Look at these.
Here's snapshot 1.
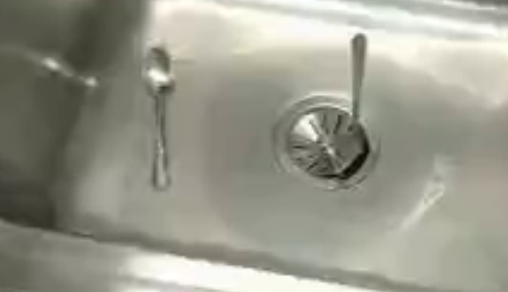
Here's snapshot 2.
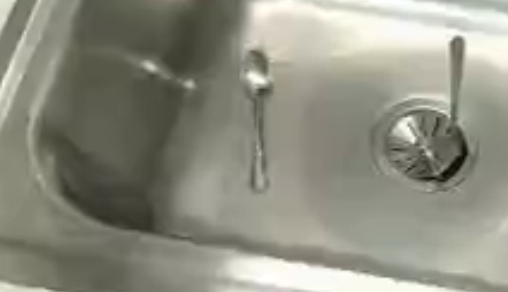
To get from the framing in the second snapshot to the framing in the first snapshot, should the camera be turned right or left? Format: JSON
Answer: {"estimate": "right"}
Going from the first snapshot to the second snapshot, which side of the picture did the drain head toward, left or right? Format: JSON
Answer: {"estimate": "right"}
